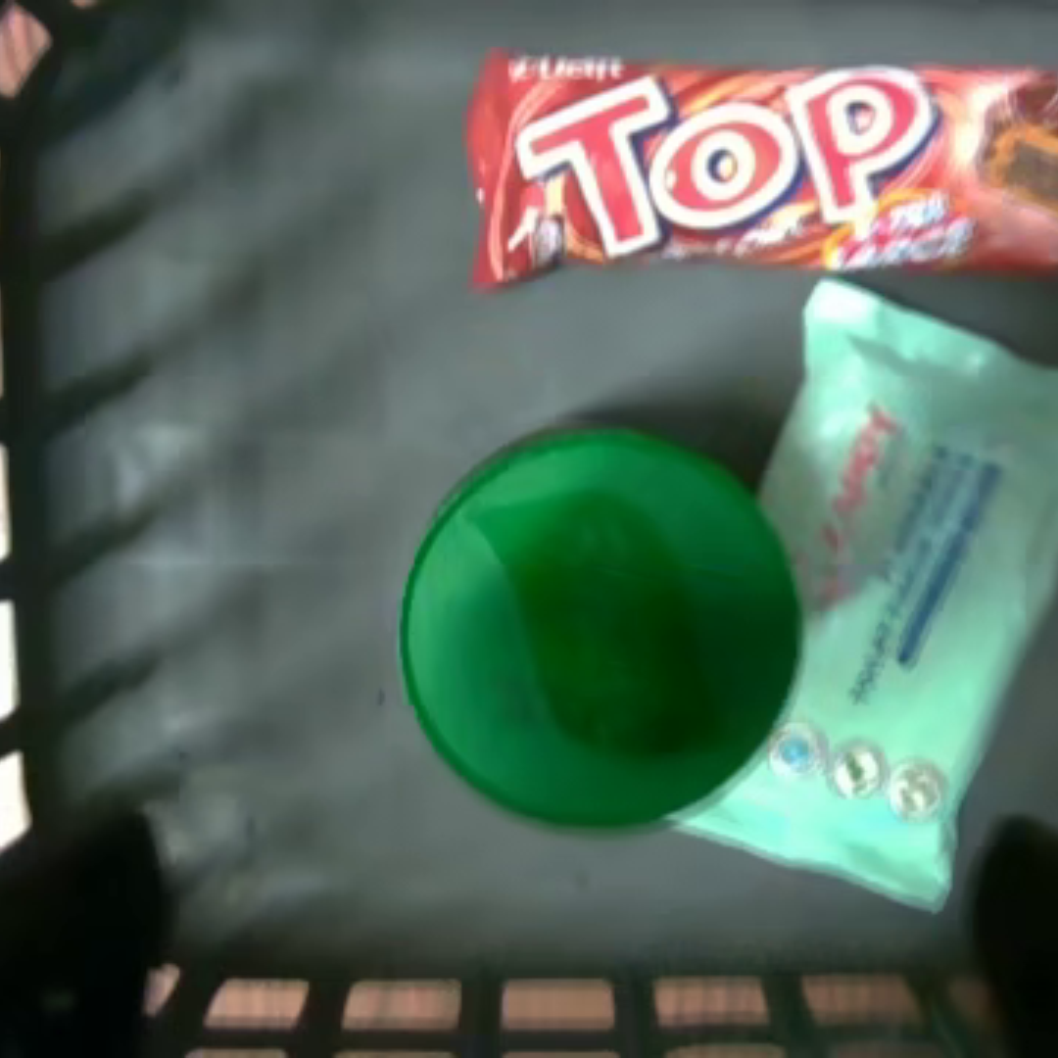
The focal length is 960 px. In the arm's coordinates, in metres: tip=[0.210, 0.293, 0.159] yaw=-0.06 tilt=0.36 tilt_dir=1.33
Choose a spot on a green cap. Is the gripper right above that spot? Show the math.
Green cap: at (598, 621)
Going straight down, the gripper lands at: (530, 709)
Offset right in the image ≈ 0.010 m
Offset up in the image ≈ 0.014 m
Image right, in the arm's axes = (cos(yaw), sin(yaw)) = (cos(-0.06), sin(-0.06)) = (0.998, -0.060)
Image up, in the arm's axes = (-sin(yaw), cos(yaw)) = (0.060, 0.998)
Move = offset right * image right + offset up * image up = 0.010 * (0.998, -0.060) + 0.014 * (0.060, 0.998) = (0.011, 0.013) m
New position = tip + move = (0.210, 0.293) + (0.011, 0.013) = (0.221, 0.306) m
Distance to move = sqrt(0.011^2 + 0.013^2) = 0.017 m
Lined up (within 0.02 m)? 0.017 < 0.02, so yes
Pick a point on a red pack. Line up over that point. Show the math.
Red pack: at (865, 166)
Going straight down, the gripper lands at: (530, 709)
Offset right in the image ≈ 0.074 m
Offset up in the image ≈ 0.103 m
Image right, in the arm's axes = (cos(yaw), sin(yaw)) = (cos(-0.06), sin(-0.06)) = (0.998, -0.060)
Image up, in the arm's axes = (-sin(yaw), cos(yaw)) = (0.060, 0.998)
Move = offset right * image right + offset up * image up = 0.074 * (0.998, -0.060) + 0.103 * (0.060, 0.998) = (0.080, 0.098) m
New position = tip + move = (0.210, 0.293) + (0.080, 0.098) = (0.290, 0.391) m
Distance to move = sqrt(0.080^2 + 0.098^2) = 0.127 m
Lined up before moving (within 0.02 m)? 0.127 >= 0.02, so no
